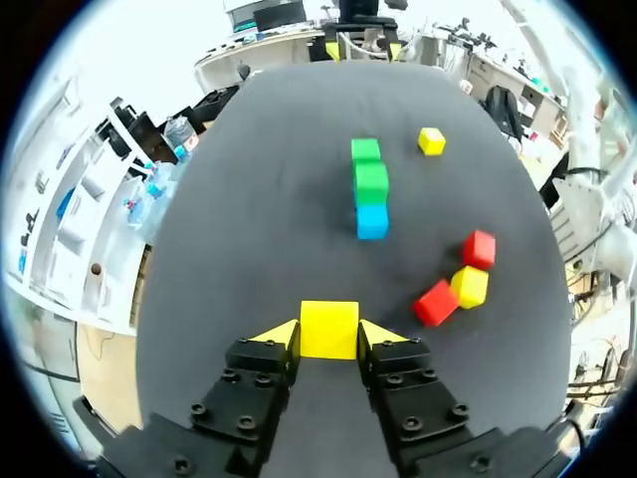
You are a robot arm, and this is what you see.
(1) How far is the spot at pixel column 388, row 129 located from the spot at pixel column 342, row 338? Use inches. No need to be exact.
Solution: About 13 in apart.
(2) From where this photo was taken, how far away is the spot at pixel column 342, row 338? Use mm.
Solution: Close to 109 mm.
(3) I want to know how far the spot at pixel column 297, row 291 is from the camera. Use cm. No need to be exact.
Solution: Looks like 21 cm.
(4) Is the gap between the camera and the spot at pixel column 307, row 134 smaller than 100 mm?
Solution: No
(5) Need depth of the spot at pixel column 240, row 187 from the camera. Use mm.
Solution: Somewhere near 279 mm.
